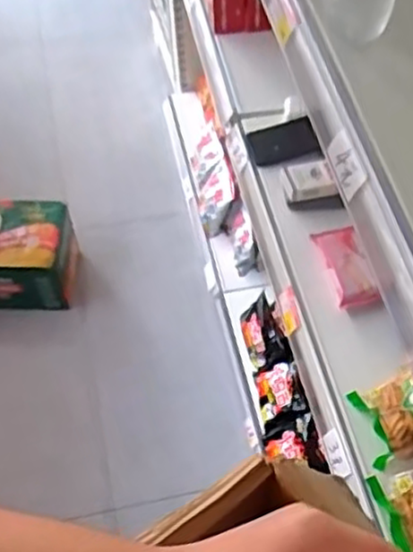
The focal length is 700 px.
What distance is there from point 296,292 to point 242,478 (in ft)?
2.146

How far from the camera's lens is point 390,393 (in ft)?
2.899

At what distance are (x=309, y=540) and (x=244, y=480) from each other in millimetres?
105

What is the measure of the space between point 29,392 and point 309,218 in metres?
1.029

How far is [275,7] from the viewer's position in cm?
82.9

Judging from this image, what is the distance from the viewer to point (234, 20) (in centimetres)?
136.4

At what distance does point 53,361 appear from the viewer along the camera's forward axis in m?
1.857

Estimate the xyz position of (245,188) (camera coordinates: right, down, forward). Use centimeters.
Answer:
(6.9, -14.1, 122.3)

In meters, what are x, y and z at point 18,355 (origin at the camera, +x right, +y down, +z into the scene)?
(-0.485, 0.215, 1.871)

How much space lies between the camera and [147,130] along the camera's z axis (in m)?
2.061

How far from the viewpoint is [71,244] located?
1.734 meters

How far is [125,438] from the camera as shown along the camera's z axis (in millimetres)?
1724

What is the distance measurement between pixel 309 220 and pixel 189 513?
75.5cm

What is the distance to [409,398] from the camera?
33.51 inches

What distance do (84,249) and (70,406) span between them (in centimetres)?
42.5

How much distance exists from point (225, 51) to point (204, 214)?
1.412 ft

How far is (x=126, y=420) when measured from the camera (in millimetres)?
1747

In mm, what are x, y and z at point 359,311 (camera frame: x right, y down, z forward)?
(220, 52, 990)
